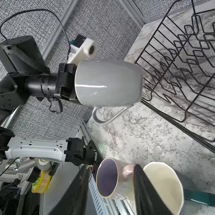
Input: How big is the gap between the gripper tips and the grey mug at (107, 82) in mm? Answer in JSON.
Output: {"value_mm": 123}
